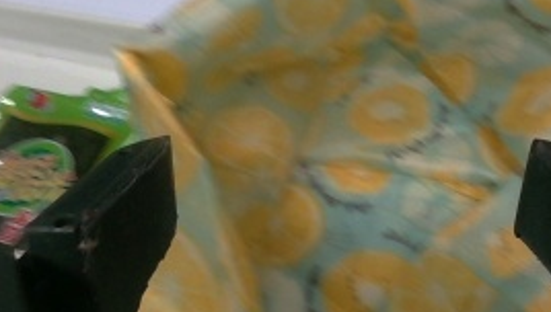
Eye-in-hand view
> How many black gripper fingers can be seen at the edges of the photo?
There are two black gripper fingers.
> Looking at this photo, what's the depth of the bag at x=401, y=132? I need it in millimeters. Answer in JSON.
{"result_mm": 252}
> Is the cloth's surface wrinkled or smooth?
Wrinkled
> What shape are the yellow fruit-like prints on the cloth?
They are mostly round.
